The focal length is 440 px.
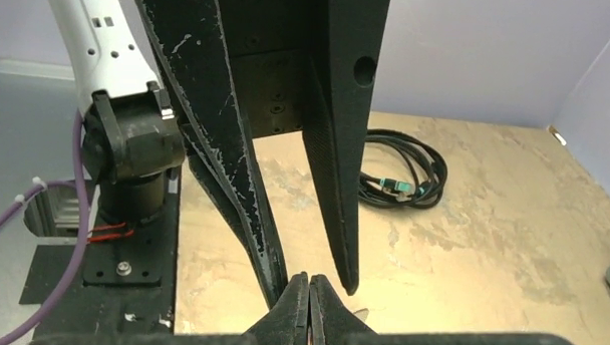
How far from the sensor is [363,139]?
14.4 centimetres

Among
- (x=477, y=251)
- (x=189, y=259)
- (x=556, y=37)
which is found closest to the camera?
(x=189, y=259)

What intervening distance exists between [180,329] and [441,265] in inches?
12.26

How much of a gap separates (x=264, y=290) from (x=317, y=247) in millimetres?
363

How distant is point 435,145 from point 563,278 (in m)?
0.28

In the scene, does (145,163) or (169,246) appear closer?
(145,163)

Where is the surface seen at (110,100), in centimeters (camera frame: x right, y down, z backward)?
(-16.7, -6.1, -38.0)

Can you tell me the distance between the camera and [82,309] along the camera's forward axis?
38.7cm

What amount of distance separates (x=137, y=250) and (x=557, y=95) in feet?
2.71

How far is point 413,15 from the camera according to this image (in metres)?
0.69

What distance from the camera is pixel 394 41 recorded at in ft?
2.34

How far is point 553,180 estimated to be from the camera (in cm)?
73.0

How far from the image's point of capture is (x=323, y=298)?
10.9 centimetres

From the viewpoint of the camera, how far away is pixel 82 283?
0.41 m

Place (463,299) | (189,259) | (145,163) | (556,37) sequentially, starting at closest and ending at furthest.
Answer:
(145,163) → (189,259) → (463,299) → (556,37)

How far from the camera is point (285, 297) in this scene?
0.368ft

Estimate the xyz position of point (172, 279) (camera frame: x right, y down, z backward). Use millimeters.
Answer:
(-132, 107, -432)

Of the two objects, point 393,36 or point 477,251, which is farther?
point 393,36

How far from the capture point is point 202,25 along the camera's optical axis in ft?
0.39

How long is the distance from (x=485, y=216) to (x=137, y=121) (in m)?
0.48

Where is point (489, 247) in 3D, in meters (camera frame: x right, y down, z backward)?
(0.245, 0.100, -0.568)

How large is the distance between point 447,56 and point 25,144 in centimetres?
64.5

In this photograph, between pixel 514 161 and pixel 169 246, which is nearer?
pixel 169 246
